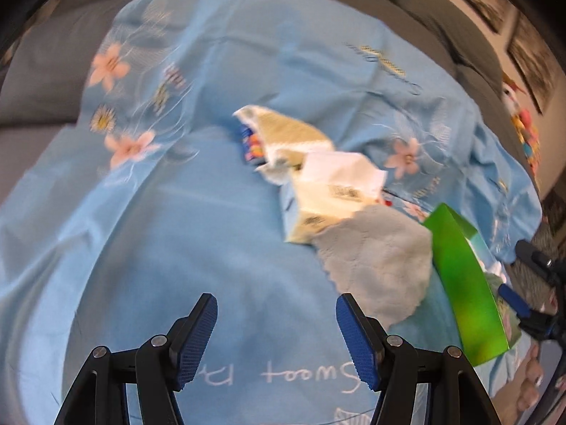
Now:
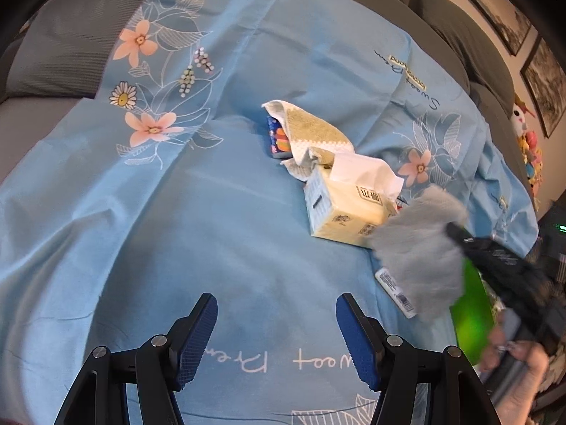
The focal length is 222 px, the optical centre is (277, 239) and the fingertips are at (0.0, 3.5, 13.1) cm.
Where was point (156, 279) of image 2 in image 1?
[128, 296]
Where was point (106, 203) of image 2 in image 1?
[85, 225]
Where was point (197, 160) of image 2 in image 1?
[171, 176]
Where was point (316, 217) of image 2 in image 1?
[289, 222]
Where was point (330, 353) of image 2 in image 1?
[305, 365]
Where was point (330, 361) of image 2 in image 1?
[305, 374]
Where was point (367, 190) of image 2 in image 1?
[343, 188]
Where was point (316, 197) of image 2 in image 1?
[288, 200]
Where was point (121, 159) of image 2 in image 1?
[101, 182]
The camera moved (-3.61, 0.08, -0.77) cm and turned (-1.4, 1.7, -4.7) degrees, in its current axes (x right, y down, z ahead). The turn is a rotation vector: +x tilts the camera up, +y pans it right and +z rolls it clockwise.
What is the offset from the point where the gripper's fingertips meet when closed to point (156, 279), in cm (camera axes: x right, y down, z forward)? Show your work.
In image 1: (128, 296)
Lens distortion: too large to triangulate
Depth ≈ 15.1 cm
Right of the camera ≈ -9.3 cm
Down from the camera ≈ 3.1 cm
From the fingertips = (right, down, depth) - fingertips = (-9.3, 3.1, 15.1) - (0.0, 3.5, 13.1) = (-9.3, -0.4, 2.0) cm
Would closing now pinch that exact spot? no
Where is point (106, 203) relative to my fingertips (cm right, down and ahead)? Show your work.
In image 1: (85, 225)
Lens distortion: too large to triangulate
Depth ≈ 16.9 cm
Right of the camera ≈ -16.9 cm
Down from the camera ≈ -3.5 cm
From the fingertips = (right, down, depth) - fingertips = (-16.9, -3.5, 16.9) - (0.0, 3.5, 13.1) = (-16.9, -7.0, 3.8) cm
Would closing now pinch that exact spot? no
